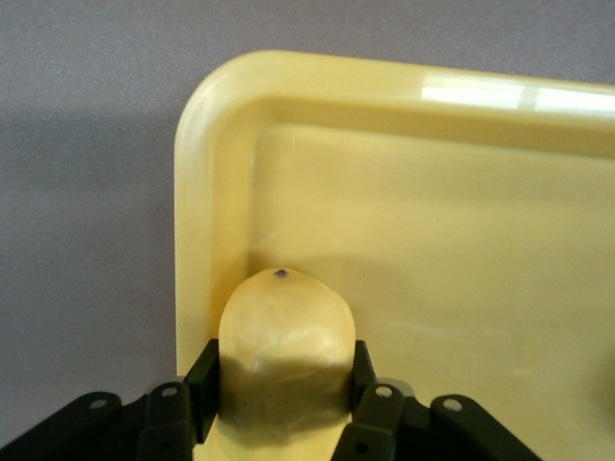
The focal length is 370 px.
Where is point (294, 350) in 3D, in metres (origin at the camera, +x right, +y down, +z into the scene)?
(-0.005, 0.040, 0.128)

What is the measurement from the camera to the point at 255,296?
138 mm

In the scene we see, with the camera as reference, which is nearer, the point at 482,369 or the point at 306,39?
the point at 306,39

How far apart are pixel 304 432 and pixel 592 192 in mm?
153

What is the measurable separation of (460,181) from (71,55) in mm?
172

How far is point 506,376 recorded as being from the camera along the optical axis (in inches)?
7.23

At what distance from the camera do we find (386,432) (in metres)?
0.089

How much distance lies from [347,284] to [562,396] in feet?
0.406

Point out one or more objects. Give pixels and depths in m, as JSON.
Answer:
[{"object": "potato", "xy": [285, 332], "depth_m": 0.129}]

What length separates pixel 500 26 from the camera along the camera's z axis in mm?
142

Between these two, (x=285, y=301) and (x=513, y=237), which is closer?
(x=285, y=301)

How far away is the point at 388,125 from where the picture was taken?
14.8 centimetres

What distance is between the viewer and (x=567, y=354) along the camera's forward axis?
0.587ft

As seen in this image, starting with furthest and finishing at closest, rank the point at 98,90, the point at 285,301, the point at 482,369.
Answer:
1. the point at 482,369
2. the point at 98,90
3. the point at 285,301

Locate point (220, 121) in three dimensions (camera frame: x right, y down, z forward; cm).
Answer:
(-3.5, -4.4, 14.6)

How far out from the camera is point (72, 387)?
0.201m

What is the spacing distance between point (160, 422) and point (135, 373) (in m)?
0.120

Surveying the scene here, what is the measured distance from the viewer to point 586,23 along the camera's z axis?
14.1 centimetres
